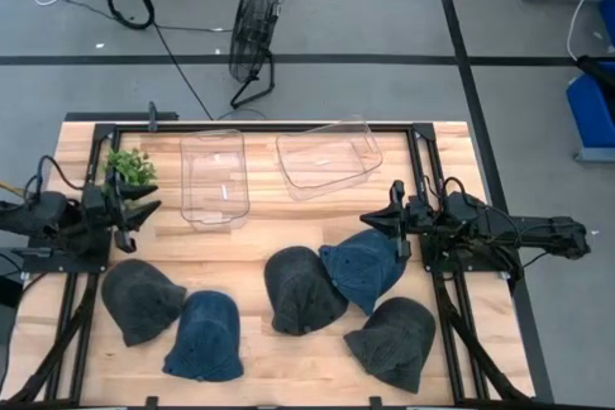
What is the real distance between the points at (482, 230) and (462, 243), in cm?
6.7
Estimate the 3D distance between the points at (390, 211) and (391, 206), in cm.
1.1
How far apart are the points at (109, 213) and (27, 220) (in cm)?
18.3
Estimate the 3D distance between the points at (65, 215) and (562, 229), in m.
1.011
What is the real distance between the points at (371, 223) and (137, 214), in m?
0.493
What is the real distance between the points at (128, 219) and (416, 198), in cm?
57.6
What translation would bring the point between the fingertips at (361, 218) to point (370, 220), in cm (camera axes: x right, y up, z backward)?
1.6, -0.5, 1.3
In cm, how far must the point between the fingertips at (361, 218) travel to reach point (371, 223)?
2.4
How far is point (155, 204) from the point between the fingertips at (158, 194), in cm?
2.5
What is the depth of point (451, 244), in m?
0.920
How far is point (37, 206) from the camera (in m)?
0.732
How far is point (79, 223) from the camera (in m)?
0.791
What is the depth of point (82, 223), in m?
0.791
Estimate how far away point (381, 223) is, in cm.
86.9
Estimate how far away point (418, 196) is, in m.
0.822
